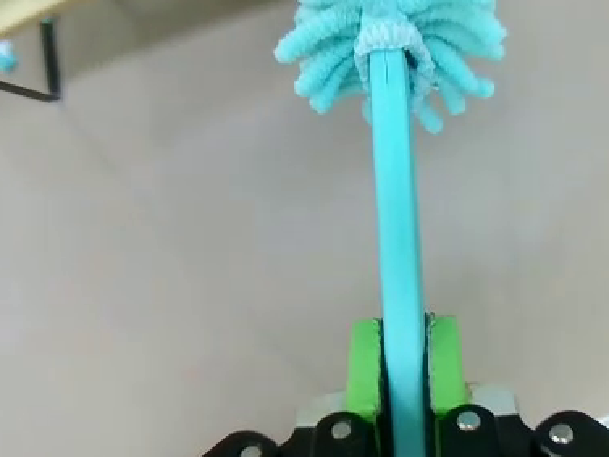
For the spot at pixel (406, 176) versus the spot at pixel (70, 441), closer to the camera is the spot at pixel (406, 176).
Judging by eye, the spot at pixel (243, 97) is 47.3 cm from the camera.
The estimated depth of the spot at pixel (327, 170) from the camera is 46.4 cm.
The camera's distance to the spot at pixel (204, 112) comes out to 47.9 cm.
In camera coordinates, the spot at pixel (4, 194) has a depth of 52.0 cm.
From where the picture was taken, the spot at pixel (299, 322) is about 47.4 cm away.
